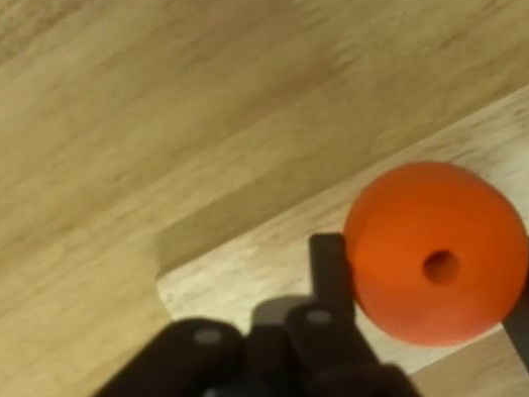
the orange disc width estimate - 3.7 cm
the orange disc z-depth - 14.7 cm
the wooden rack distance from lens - 18.9 cm
